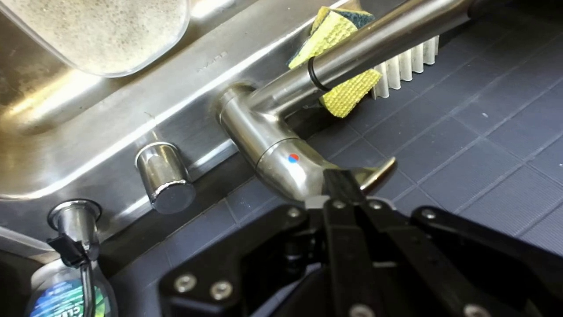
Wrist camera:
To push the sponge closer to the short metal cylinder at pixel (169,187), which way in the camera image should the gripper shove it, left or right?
Left
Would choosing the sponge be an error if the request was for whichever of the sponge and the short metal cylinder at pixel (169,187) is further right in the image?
No
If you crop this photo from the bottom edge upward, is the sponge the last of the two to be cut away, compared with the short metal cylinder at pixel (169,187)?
Yes
